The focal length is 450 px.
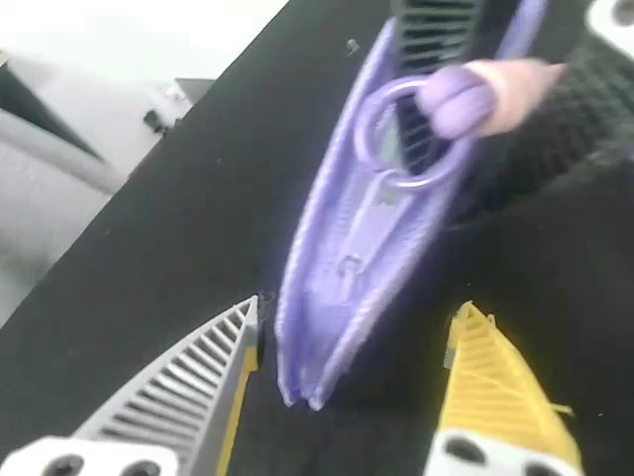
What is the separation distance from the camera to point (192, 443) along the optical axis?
8.2cm

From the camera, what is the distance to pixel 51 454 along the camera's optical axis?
0.07 meters

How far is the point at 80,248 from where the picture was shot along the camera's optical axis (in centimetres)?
47.5

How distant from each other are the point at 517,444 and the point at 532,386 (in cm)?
2.1

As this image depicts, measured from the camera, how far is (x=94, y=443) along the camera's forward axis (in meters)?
0.07

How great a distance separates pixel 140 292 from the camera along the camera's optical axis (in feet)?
1.32

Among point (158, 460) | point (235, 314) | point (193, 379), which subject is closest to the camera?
point (158, 460)

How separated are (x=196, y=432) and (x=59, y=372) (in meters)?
0.38

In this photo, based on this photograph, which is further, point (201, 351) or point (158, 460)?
point (201, 351)

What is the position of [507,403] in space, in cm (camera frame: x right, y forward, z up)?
(4.3, 9.7, -3.7)

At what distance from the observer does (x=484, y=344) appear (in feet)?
0.39

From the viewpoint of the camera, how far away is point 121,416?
0.281 ft

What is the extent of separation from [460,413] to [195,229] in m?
0.35

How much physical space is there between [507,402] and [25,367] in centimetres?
44.8

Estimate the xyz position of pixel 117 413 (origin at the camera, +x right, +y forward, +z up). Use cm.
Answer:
(-3.6, 8.6, -3.4)

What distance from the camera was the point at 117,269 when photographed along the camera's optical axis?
17.04 inches

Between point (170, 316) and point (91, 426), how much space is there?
302 mm

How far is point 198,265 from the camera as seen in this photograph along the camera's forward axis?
1.271 ft

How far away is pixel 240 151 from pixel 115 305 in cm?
18.3

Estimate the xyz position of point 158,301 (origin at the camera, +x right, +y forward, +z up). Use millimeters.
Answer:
(-126, 387, -60)

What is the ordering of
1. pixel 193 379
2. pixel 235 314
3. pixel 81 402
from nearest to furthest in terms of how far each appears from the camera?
pixel 193 379 < pixel 235 314 < pixel 81 402

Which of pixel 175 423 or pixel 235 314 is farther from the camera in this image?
pixel 235 314

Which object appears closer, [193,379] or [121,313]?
[193,379]
